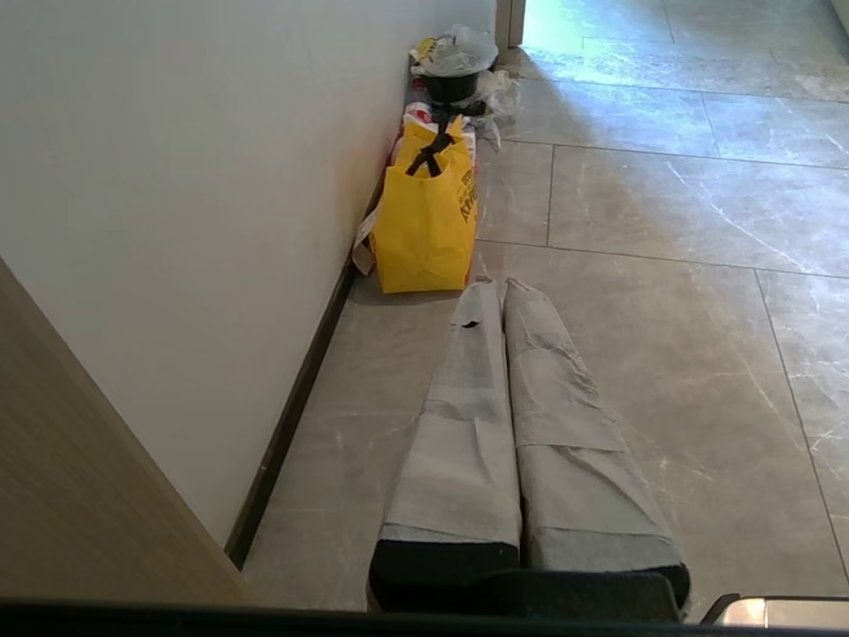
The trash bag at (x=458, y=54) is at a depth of 1352 millimetres.
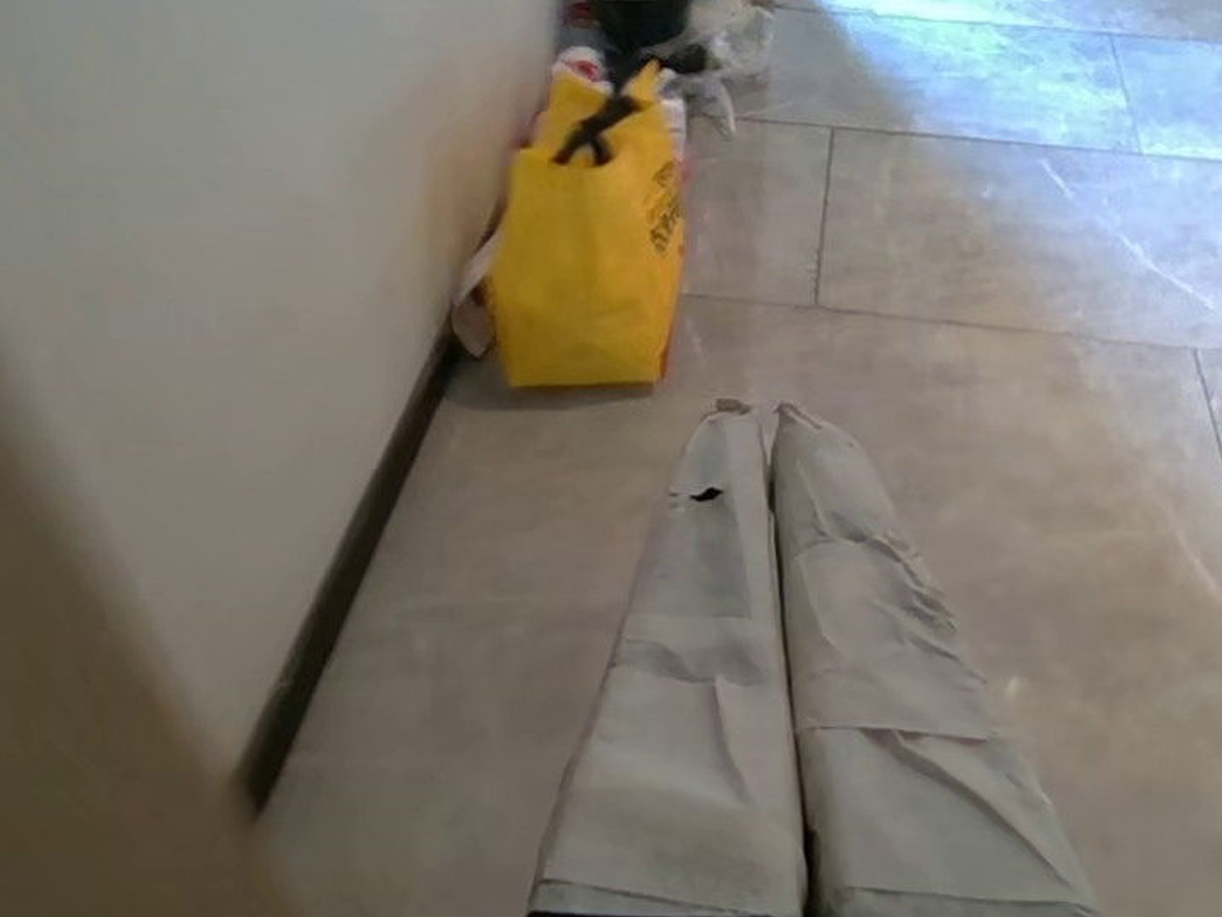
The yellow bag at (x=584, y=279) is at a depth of 1019 millimetres.
